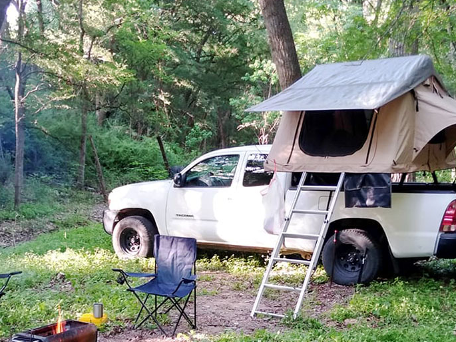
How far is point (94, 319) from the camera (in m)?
5.125
